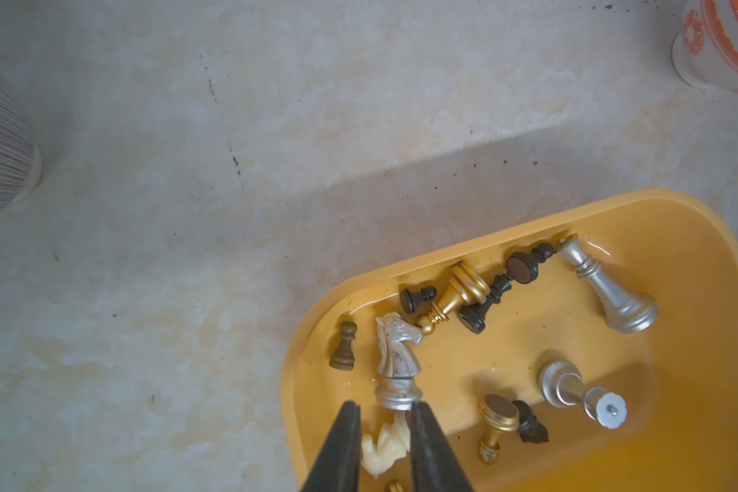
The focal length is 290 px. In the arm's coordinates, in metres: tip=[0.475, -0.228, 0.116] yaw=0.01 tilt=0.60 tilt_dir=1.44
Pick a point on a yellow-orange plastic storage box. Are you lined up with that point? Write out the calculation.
Yellow-orange plastic storage box: pixel (707, 378)
Going straight down, the gripper lands at: (361, 344)
Error right in the picture ≈ 0.205 m
Error up in the picture ≈ -0.016 m
Picture right, in the arm's axes = (cos(yaw), sin(yaw)) = (cos(0.01), sin(0.01)) = (1.000, 0.010)
Picture up, in the arm's axes = (-sin(yaw), cos(yaw)) = (-0.010, 1.000)
Move = error right × picture right + error up × picture up = 0.205 × (1.000, 0.010) + (-0.016) × (-0.010, 1.000) = (0.205, -0.014) m
New position = tip + move = (0.475, -0.228) + (0.205, -0.014) = (0.680, -0.242) m
Distance to move = √(0.205² + (-0.014)²) = 0.205 m
Lined up (within 0.02 m)? 0.205 ≥ 0.02, so no
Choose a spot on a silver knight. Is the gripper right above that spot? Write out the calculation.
Silver knight: pixel (398, 350)
Going straight down, the gripper lands at: (361, 344)
Error right in the picture ≈ 0.022 m
Error up in the picture ≈ -0.001 m
Picture right, in the arm's axes = (cos(yaw), sin(yaw)) = (cos(0.01), sin(0.01)) = (1.000, 0.010)
Picture up, in the arm's axes = (-sin(yaw), cos(yaw)) = (-0.010, 1.000)
Move = error right × picture right + error up × picture up = 0.022 × (1.000, 0.010) + (-0.001) × (-0.010, 1.000) = (0.022, -0.001) m
New position = tip + move = (0.475, -0.228) + (0.022, -0.001) = (0.497, -0.229) m
Distance to move = √(0.022² + (-0.001)²) = 0.022 m
Lined up (within 0.02 m)? 0.022 ≥ 0.02, so no
